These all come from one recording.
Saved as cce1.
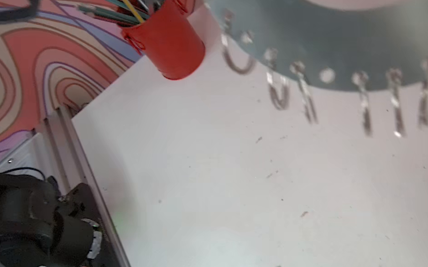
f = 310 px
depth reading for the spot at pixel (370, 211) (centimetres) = 31
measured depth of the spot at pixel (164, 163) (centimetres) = 49
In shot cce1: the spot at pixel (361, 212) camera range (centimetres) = 32
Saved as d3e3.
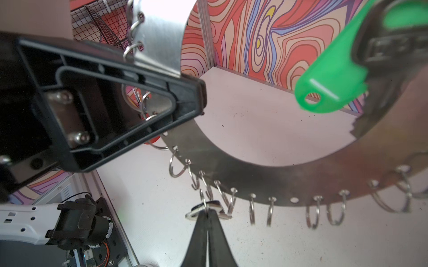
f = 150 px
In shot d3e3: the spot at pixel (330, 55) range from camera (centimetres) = 6
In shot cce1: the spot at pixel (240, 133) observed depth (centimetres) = 45
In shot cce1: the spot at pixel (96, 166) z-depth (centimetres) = 56
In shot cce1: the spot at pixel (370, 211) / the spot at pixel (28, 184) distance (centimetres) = 39
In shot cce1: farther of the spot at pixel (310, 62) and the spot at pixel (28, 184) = spot at pixel (28, 184)
